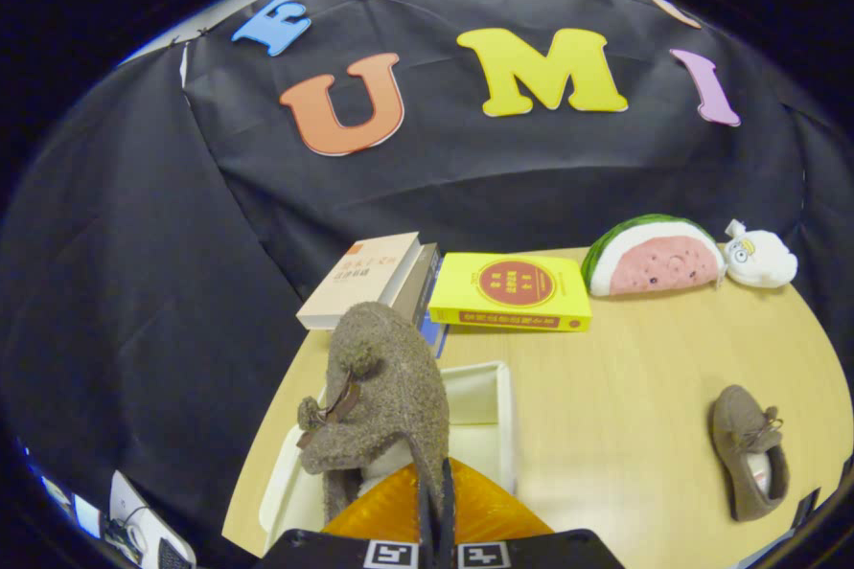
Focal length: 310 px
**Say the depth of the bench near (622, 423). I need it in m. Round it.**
0.34 m

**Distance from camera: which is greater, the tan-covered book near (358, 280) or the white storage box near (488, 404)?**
The tan-covered book

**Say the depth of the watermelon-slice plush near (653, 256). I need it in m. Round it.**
0.44 m

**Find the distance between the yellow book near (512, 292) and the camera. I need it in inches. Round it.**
20 in

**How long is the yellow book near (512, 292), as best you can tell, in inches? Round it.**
10 in

